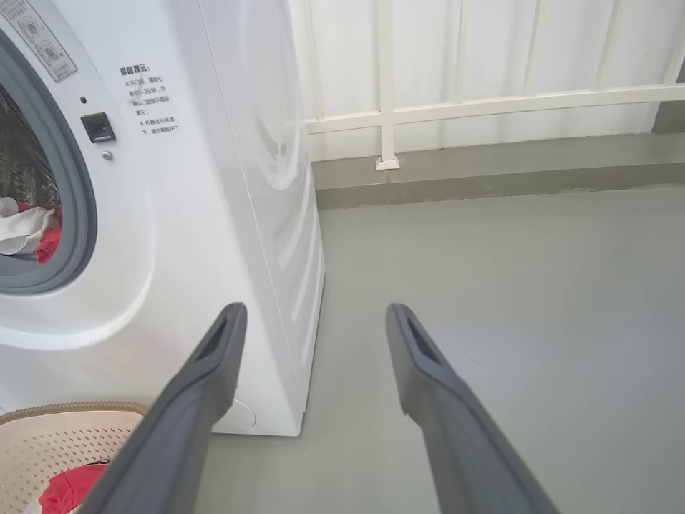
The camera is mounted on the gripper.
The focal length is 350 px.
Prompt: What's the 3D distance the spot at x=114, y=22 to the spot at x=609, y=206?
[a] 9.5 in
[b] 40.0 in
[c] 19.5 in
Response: [b]

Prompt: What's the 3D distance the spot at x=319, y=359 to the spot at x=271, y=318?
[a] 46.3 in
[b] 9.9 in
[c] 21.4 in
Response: [b]

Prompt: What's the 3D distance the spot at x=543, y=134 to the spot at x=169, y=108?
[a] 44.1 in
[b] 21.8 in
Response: [a]

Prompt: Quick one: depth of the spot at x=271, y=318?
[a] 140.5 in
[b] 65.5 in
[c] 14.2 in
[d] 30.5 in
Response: [c]

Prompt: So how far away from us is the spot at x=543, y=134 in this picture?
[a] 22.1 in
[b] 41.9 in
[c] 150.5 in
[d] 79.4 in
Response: [b]

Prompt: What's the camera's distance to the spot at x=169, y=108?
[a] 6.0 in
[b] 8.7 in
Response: [b]

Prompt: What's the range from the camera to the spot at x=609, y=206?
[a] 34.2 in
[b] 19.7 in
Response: [a]

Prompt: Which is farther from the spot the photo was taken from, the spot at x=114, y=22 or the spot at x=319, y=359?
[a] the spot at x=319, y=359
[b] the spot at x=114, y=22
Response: [a]

